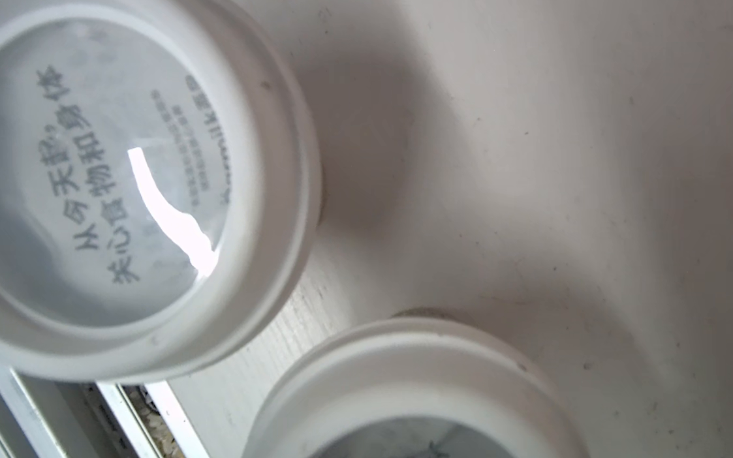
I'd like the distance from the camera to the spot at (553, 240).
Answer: 14.2 cm
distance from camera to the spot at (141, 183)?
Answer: 8.3 cm
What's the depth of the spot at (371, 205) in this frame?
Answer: 14.8 cm
